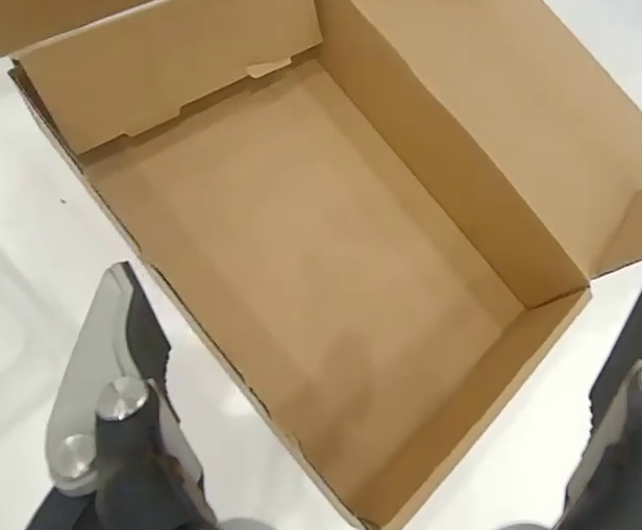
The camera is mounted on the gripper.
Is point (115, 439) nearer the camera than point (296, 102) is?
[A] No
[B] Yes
B
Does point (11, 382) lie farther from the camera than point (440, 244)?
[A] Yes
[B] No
B
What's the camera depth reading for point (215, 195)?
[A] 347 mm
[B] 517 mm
A
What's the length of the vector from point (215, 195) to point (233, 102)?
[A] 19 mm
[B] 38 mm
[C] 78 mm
C
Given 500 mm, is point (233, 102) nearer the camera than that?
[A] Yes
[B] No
A
